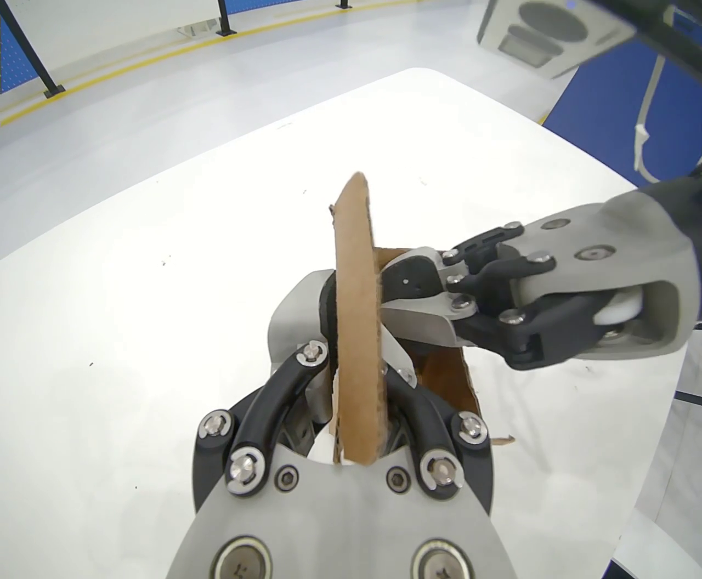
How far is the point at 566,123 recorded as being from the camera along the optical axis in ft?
3.266

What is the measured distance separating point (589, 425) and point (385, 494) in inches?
10.83

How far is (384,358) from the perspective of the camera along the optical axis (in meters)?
0.094

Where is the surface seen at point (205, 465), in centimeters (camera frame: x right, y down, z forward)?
(-3.5, 4.3, 6.5)

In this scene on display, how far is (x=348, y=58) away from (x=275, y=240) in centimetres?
249.0

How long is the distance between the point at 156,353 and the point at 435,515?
25.4 cm

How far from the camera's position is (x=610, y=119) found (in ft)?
2.864

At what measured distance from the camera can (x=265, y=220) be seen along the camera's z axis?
0.998ft

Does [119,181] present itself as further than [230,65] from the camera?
No

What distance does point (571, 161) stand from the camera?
15.51 inches

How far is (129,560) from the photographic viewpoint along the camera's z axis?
159 mm

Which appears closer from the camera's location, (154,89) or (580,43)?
(580,43)

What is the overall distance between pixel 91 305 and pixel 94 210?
5.24 inches

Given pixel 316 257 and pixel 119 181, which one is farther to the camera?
pixel 119 181

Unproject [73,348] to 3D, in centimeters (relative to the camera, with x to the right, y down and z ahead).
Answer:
(-24.4, 4.7, 22.3)

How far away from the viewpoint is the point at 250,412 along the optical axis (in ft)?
0.235

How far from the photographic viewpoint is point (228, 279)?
0.266 meters

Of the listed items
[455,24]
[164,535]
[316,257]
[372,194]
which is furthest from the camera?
[455,24]

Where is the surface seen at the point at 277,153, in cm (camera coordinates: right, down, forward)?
(-8.9, -19.8, 35.8)

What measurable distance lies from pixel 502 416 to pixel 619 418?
119 millimetres

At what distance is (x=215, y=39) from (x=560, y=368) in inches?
117.24

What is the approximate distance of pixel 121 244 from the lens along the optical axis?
27.6cm

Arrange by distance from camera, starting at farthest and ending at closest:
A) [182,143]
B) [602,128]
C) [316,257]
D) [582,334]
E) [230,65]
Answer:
[230,65]
[182,143]
[602,128]
[316,257]
[582,334]
